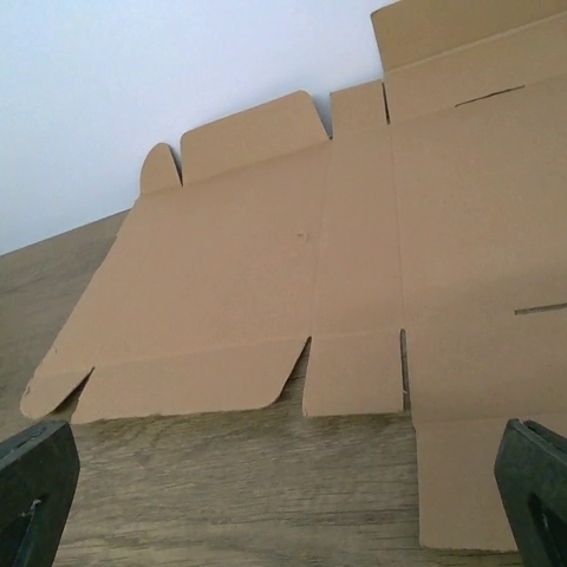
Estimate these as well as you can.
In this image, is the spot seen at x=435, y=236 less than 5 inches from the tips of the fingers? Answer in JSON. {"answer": false}
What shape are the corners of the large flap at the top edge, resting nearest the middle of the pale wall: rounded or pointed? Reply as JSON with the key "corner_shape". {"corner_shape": "rounded"}
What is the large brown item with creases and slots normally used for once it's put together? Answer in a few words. Holding or shipping things
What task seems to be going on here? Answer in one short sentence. A flat cardboard box seems about to be folded into shape.
